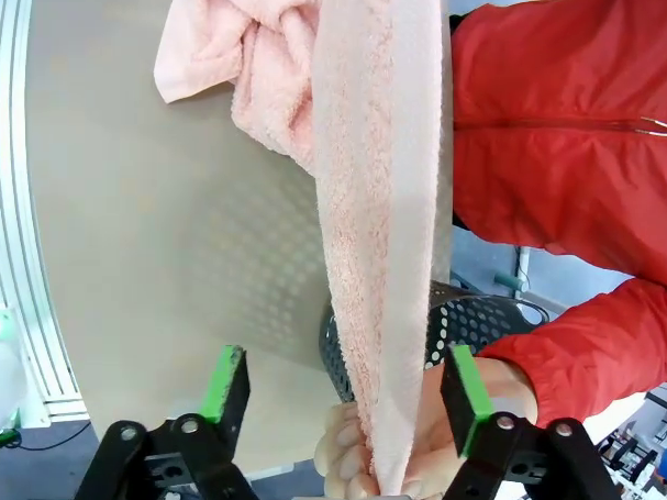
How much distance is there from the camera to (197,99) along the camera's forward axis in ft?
1.443

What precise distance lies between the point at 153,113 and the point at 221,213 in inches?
6.01

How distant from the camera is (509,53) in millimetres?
451

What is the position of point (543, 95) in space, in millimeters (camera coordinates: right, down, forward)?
(250, -186, 403)

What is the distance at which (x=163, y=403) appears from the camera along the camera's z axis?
1.665 feet

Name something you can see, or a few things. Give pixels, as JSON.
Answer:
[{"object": "towel", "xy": [380, 259]}]

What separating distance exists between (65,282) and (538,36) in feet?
2.232

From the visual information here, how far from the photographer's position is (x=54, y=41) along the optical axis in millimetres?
351

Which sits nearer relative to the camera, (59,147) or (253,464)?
(59,147)

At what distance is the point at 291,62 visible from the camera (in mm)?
409

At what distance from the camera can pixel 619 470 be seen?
8.365 ft

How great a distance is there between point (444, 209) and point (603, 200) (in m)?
0.271

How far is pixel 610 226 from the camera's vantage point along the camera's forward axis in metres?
0.372

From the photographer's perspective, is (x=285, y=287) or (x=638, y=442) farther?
(x=638, y=442)

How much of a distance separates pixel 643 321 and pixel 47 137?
701 mm

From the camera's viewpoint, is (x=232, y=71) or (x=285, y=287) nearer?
(x=232, y=71)

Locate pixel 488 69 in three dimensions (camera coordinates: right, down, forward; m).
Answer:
(0.217, -0.254, 0.489)

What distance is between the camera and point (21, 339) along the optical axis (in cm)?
52.2
